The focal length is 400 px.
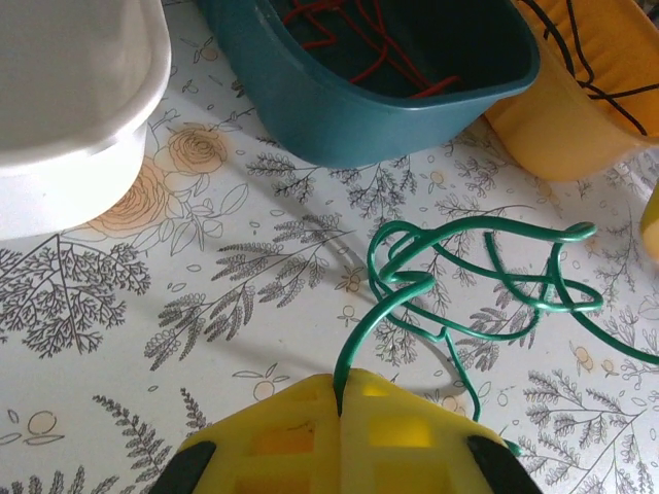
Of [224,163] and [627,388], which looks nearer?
[224,163]

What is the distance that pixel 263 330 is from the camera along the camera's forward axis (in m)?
0.168

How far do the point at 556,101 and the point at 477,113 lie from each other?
0.061 metres

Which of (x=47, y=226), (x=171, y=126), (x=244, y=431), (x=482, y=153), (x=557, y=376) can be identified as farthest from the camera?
(x=482, y=153)

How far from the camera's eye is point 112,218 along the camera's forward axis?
164 millimetres

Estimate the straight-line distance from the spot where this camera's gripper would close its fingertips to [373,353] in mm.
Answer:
91

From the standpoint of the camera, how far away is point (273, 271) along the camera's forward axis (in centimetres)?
18.0

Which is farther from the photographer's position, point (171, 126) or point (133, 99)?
point (171, 126)

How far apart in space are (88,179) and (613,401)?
27.6cm

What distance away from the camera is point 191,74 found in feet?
0.683

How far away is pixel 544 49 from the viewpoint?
8.72 inches

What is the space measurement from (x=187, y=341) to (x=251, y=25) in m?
0.130

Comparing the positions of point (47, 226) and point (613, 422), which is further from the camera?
point (613, 422)

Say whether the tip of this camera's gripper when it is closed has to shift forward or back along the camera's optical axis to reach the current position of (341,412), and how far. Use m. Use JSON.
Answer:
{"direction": "back", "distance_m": 0.022}

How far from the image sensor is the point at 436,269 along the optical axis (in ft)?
0.707

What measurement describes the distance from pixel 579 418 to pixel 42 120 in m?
0.293

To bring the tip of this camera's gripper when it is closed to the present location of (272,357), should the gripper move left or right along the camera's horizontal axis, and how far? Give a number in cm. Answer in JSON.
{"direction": "left", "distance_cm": 2.7}

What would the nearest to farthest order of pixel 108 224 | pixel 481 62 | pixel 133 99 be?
pixel 133 99
pixel 108 224
pixel 481 62

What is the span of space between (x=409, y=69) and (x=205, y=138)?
0.494 feet

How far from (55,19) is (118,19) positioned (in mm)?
29

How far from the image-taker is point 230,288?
0.170 m

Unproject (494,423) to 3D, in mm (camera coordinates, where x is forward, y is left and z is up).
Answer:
(190, -77, -84)

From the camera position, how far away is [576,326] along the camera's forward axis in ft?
0.777

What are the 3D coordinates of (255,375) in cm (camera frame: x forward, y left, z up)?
(15.9, 3.1, -5.1)

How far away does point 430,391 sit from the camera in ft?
0.606

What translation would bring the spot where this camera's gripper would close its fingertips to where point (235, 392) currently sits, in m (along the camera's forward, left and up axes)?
(0.060, 0.039, -0.022)

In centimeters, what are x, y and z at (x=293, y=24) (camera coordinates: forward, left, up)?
(24.9, 2.4, 14.0)
